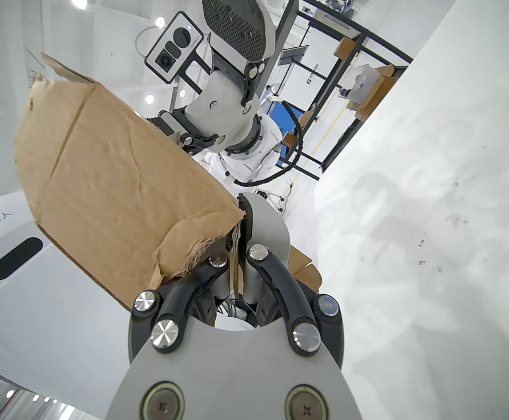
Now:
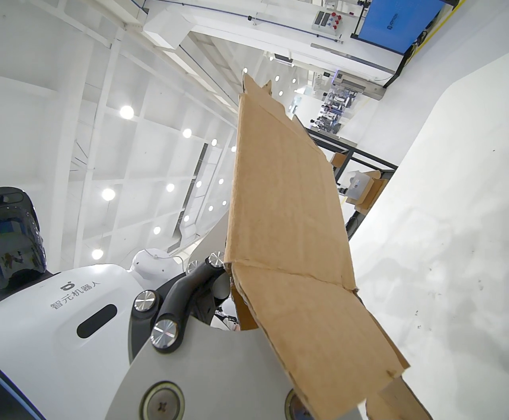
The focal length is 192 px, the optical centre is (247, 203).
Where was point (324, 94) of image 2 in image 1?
out of view
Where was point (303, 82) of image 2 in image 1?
out of view
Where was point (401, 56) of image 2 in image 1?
out of view
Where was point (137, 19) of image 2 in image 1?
out of view
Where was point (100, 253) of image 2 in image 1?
hidden
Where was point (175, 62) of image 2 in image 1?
out of view
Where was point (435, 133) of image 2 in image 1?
out of view
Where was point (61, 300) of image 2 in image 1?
out of view
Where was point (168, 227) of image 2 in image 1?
hidden
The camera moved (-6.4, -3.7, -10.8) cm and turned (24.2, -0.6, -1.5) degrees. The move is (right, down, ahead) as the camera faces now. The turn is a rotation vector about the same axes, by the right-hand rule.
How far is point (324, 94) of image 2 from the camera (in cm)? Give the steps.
Match in image 1: out of view, so can't triangulate
Estimated depth ≈ 438.6 cm
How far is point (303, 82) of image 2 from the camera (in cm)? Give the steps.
Match in image 1: out of view, so can't triangulate
Estimated depth ≈ 480.2 cm
